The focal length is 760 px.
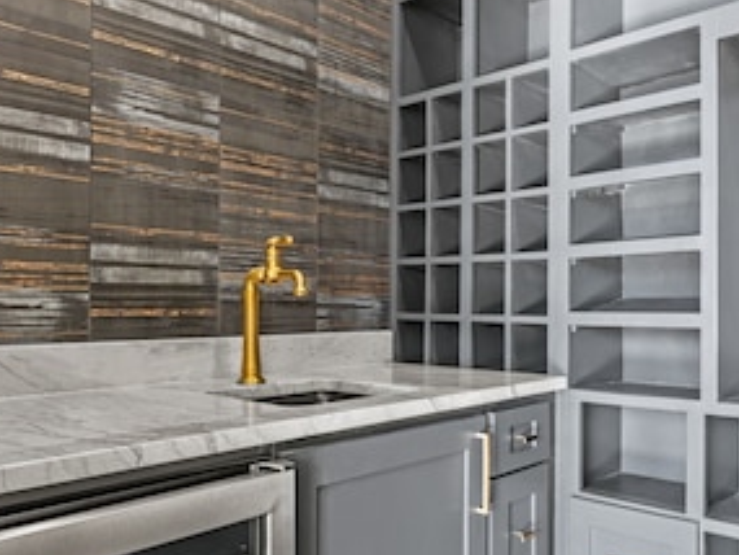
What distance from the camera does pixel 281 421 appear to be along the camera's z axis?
4.37 ft

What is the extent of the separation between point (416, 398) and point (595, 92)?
1.14 metres

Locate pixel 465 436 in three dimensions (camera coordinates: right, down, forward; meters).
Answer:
(0.22, 0.36, 1.69)

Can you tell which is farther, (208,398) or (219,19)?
(219,19)

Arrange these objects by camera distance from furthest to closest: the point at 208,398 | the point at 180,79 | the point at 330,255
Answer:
the point at 330,255 > the point at 180,79 > the point at 208,398

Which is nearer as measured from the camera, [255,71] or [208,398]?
[208,398]

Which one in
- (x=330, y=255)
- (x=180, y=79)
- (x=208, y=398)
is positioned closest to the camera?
(x=208, y=398)

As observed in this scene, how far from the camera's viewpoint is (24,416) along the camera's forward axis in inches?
57.2

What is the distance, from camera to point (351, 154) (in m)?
2.44

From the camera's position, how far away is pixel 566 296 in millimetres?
2048

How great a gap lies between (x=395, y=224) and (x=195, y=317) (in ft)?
2.65

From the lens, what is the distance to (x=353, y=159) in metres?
2.44

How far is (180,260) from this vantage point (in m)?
2.00

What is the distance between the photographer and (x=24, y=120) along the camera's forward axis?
174 centimetres

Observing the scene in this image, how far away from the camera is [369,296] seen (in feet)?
8.21

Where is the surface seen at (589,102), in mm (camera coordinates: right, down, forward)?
(637, -500, 2136)

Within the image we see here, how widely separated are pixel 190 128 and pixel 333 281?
636mm

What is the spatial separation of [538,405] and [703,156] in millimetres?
749

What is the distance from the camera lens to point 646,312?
1950 mm

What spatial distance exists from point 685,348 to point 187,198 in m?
1.43

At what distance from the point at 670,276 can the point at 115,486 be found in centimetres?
162

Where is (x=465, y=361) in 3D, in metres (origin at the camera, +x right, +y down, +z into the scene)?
(0.30, 0.26, 2.32)
